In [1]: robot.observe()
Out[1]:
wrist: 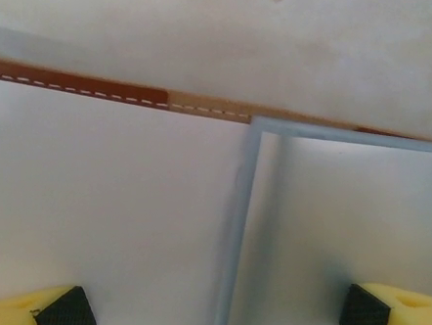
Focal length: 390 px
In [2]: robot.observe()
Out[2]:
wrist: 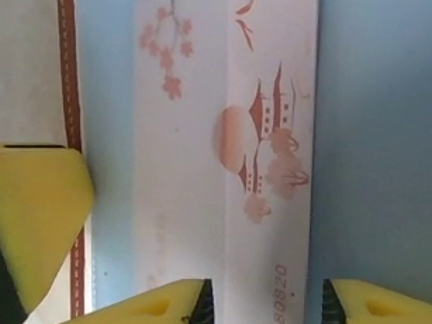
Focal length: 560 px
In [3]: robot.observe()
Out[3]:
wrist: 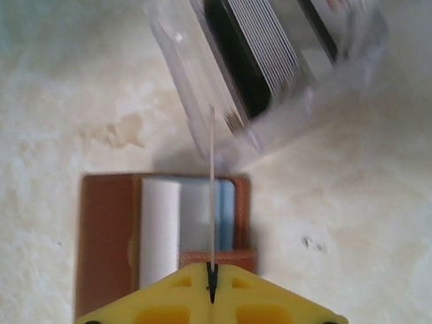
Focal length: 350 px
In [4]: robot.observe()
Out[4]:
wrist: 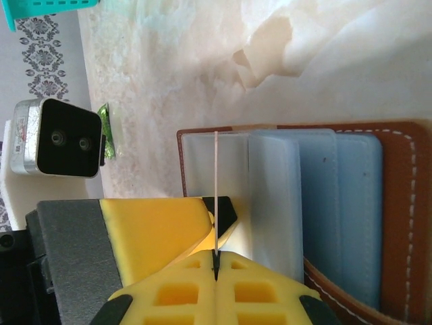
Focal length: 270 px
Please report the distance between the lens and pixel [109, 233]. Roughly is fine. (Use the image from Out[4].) I'd estimate 9 cm.
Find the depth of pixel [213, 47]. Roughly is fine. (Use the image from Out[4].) The depth is 15 cm.
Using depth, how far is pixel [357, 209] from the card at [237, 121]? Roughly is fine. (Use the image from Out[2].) About 3 cm, straight-line.
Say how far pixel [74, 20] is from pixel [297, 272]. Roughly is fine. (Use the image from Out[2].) Roughly 9 cm in a straight line.
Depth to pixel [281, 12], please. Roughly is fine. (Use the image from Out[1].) Looks like 8 cm.
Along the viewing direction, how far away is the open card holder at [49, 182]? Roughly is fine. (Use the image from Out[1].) Maybe 9 cm.
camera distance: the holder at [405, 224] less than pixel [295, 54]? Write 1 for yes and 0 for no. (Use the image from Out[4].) 1
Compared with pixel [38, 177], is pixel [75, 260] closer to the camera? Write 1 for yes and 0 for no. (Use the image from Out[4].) 1
